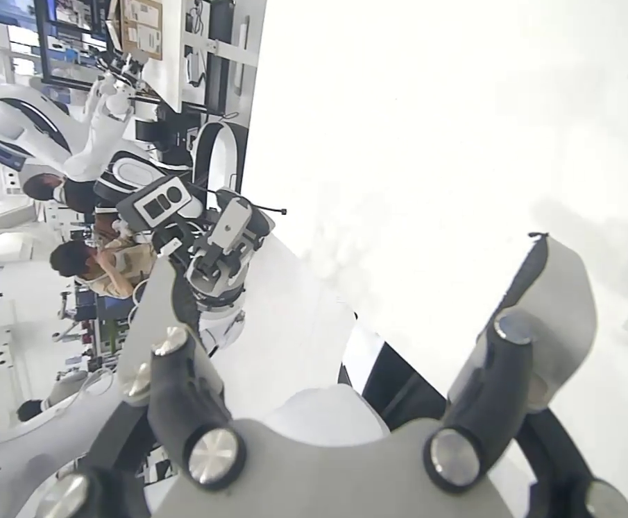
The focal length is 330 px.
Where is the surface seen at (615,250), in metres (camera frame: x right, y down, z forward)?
(0.211, -0.006, 0.197)

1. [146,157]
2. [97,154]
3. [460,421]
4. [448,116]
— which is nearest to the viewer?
[460,421]

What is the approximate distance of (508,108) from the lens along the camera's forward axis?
0.793 ft

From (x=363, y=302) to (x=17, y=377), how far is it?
20.099 feet

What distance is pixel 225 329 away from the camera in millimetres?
442

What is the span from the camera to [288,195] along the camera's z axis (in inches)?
21.26

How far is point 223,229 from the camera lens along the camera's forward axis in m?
0.279

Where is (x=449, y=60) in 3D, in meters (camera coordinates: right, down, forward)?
(0.133, -0.193, 0.279)

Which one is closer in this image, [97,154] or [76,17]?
[97,154]

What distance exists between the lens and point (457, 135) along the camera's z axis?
28.1 centimetres

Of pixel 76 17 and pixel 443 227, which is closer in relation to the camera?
pixel 443 227

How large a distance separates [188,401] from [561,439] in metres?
0.086

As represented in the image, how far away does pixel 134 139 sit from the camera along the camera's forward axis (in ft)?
8.580

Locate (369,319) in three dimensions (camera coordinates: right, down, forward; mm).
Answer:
(77, 75, 402)

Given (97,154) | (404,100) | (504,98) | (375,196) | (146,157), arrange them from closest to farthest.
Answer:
1. (504,98)
2. (404,100)
3. (375,196)
4. (97,154)
5. (146,157)

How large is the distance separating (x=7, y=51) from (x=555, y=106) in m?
5.868

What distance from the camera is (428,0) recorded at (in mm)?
288

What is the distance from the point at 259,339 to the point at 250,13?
221.5cm

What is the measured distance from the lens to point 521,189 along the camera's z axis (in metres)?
0.242

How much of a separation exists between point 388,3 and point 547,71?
20.6cm

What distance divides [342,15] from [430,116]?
0.210m

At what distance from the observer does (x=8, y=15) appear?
127.40 inches

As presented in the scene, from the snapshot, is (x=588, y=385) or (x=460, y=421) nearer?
(x=460, y=421)
